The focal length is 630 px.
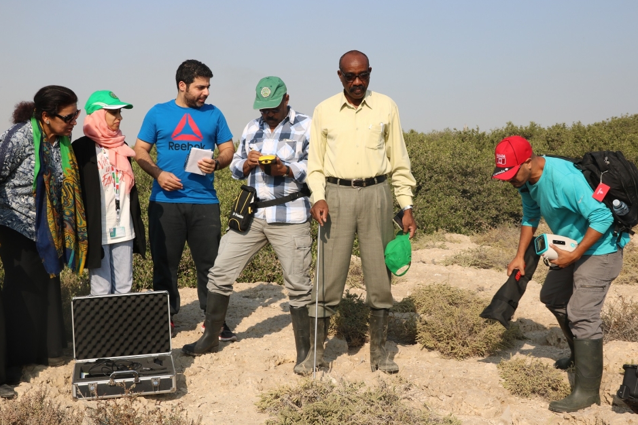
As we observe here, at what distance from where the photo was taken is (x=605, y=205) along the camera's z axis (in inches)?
154

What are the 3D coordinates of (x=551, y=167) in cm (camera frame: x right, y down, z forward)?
(151, -29, 410)

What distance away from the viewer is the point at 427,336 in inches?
213

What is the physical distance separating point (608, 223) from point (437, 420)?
1.60 m

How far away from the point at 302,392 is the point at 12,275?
7.03 feet

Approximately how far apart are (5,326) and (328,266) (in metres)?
2.25

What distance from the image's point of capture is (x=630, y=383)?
3.91 m

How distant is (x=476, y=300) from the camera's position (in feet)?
19.4

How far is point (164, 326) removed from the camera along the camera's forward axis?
4532mm

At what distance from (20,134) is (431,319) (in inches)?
141

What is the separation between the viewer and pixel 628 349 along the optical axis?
16.3ft

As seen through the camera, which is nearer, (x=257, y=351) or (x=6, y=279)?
(x=6, y=279)

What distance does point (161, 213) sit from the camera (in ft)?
17.1

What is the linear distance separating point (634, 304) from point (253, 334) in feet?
11.4

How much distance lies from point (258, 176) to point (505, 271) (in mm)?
4483

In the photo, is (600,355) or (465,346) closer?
(600,355)

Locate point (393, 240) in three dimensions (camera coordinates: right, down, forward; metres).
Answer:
(0.54, 0.20, 4.59)

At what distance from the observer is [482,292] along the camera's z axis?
724cm

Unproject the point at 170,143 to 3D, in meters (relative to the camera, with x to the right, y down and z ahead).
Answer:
(-1.22, -0.57, 5.21)

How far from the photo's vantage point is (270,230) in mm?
4787
